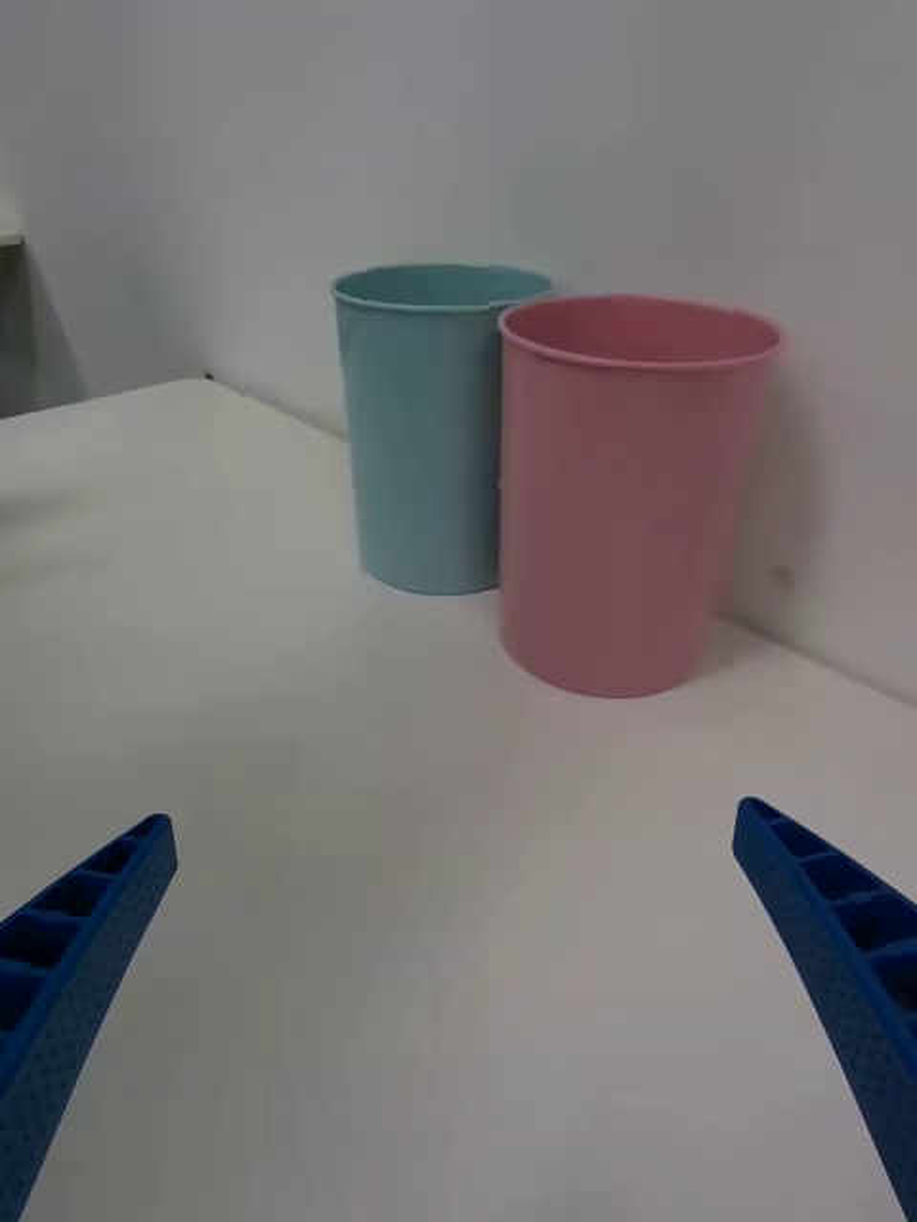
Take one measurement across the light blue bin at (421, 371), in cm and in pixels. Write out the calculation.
Physical size ≈ 26.4 cm
Edge pixels: (443, 266), (443, 592)
Apparent size = 592 - 266 = 326 px
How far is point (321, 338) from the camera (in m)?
0.857
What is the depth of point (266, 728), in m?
0.474
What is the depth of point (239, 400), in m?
1.004
